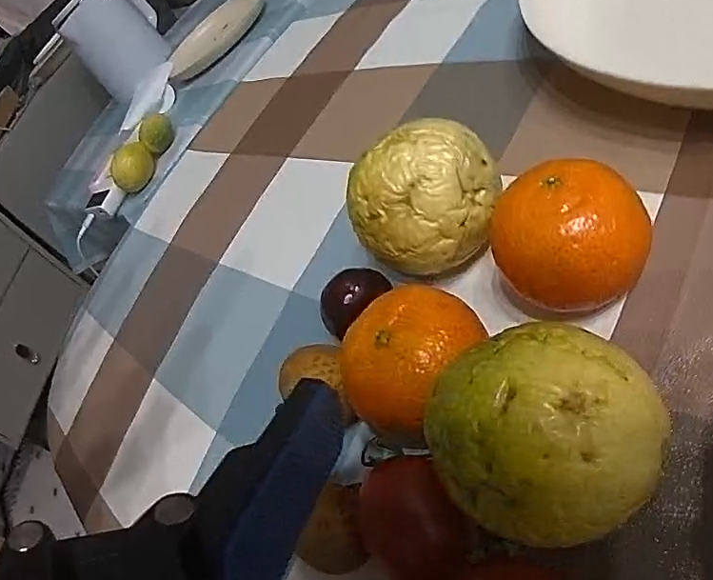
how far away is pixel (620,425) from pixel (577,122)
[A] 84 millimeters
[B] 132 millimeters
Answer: [B] 132 millimeters
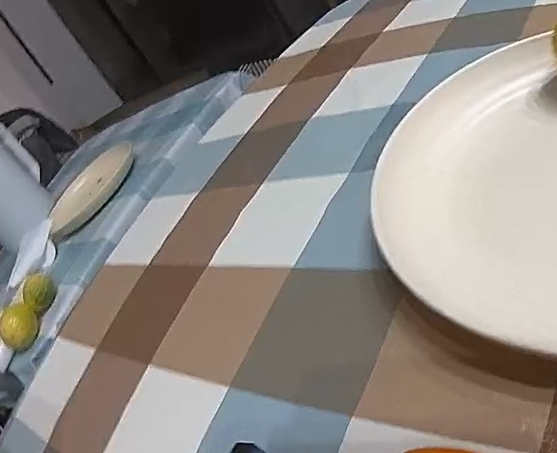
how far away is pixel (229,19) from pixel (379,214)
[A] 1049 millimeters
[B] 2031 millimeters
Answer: [B] 2031 millimeters
